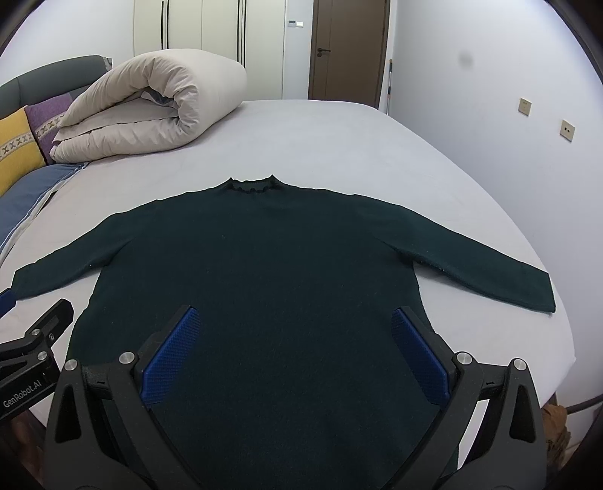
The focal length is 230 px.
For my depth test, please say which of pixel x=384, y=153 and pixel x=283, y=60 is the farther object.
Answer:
Pixel x=283, y=60
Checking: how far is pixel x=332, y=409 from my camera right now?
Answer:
21 centimetres
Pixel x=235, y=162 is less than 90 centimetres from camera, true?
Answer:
Yep
